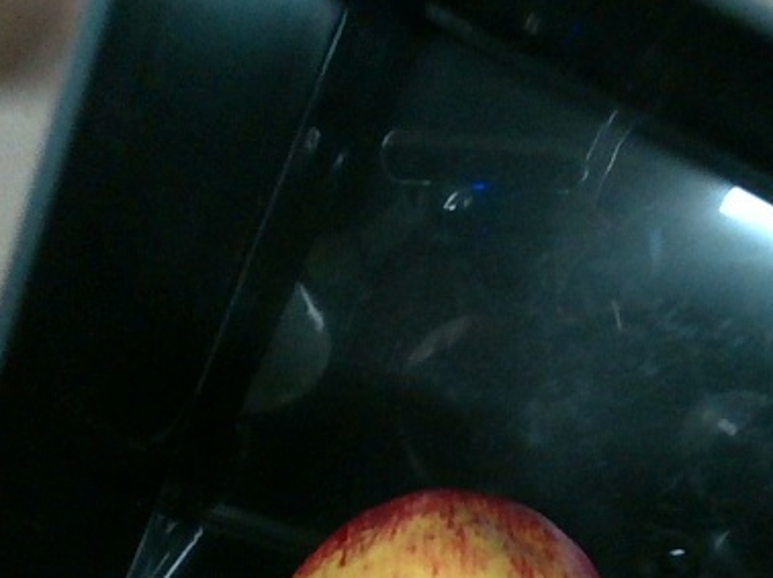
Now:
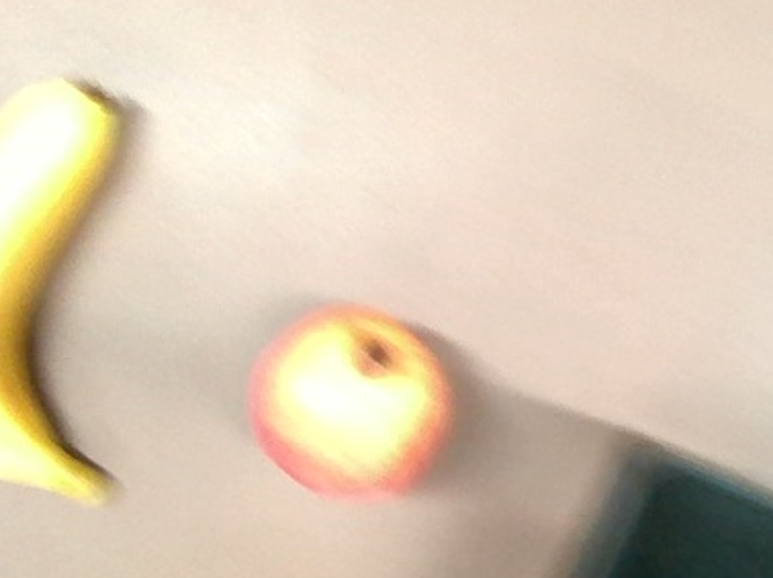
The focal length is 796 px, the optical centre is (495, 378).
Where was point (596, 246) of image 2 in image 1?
out of view
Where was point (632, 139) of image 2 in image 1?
out of view
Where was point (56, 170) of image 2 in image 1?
out of view
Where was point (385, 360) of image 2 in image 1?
out of view
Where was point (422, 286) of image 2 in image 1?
out of view
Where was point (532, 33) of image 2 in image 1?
out of view
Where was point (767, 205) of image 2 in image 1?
out of view
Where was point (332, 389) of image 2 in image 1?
out of view
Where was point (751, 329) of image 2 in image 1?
out of view
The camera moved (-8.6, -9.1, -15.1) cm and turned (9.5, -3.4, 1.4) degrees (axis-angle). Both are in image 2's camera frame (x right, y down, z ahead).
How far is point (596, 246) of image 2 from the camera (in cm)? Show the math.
Same point in image 1: out of view, so can't triangulate
Depth by eye ~ 36.0 cm
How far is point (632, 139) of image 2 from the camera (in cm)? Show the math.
Same point in image 1: out of view, so can't triangulate
Depth by eye ~ 35.4 cm
